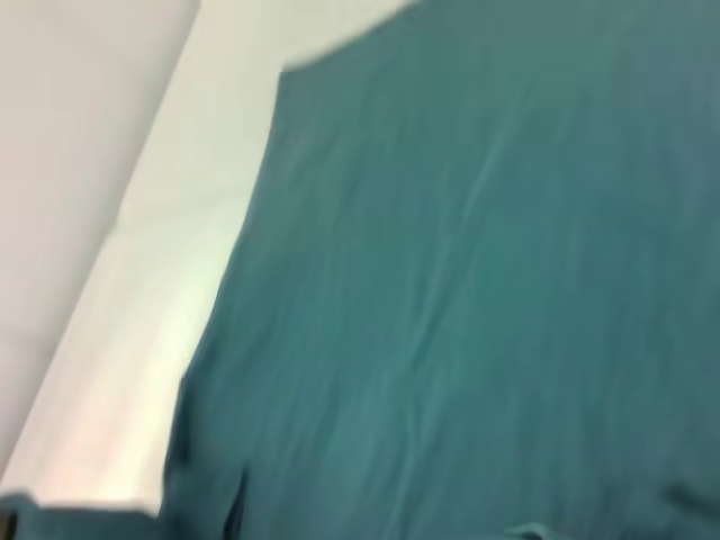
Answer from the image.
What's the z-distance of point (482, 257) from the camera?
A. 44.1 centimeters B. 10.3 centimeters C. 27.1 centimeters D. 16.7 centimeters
A
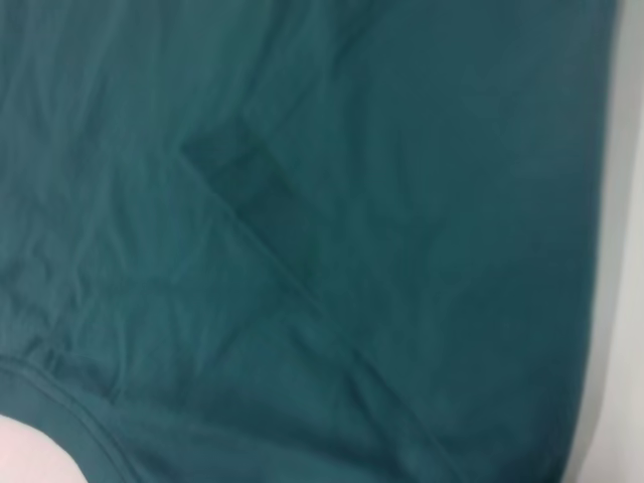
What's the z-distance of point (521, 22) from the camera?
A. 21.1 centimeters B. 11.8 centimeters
A
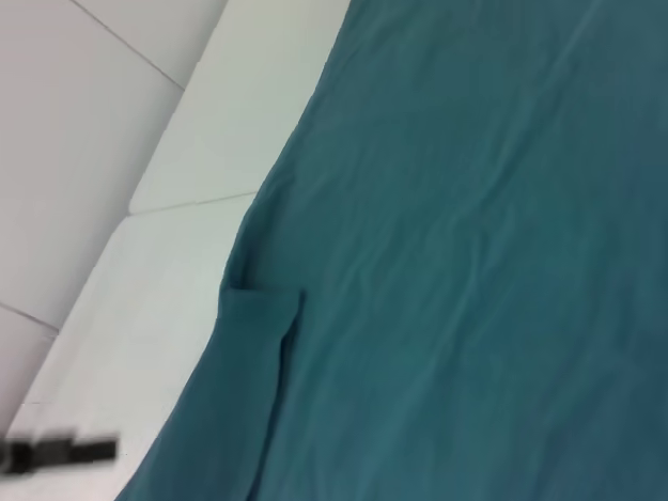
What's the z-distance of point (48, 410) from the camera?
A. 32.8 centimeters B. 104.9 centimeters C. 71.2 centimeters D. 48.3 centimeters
C
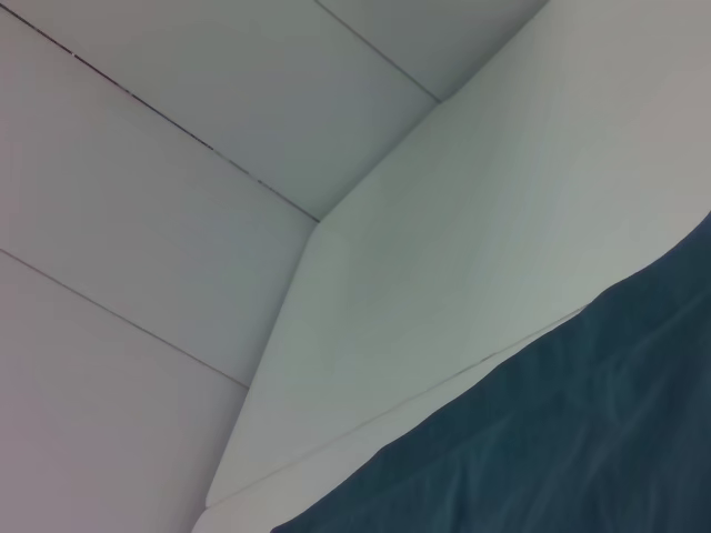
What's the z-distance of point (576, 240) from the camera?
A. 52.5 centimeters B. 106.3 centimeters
A
